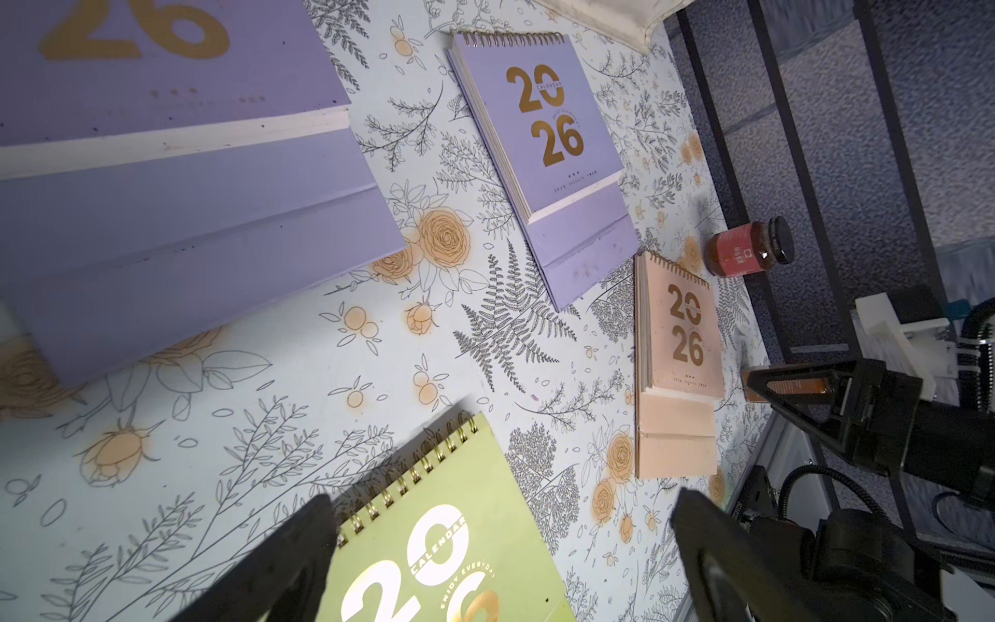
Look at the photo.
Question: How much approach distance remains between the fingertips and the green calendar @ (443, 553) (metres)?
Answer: about 0.055 m

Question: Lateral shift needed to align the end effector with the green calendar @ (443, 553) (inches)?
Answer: left: 1.3 in

